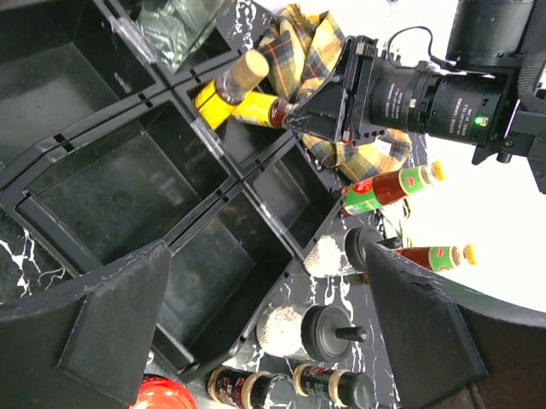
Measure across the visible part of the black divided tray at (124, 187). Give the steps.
Physical span ≈ 17.9 cm
Edge pixels: (46, 245), (194, 132)
Apparent span = √((194 − 46)² + (245 − 132)²) = 186 px
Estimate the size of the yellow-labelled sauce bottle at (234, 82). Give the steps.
Physical span ≈ 9.3 cm
Edge pixels: (202, 116), (262, 55)
Apparent span = √((262 − 202)² + (116 − 55)²) = 86 px
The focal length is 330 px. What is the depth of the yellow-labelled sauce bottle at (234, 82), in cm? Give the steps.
Distance from the camera = focal length × physical span / apparent span = 330 × 9.3 / 86 = 35.7 cm
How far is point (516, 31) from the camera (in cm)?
23.7
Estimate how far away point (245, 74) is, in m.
0.325
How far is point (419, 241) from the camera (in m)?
0.683
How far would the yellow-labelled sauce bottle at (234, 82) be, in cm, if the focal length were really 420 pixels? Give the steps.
Distance from the camera = focal length × physical span / apparent span = 420 × 9.3 / 86 = 45.4 cm
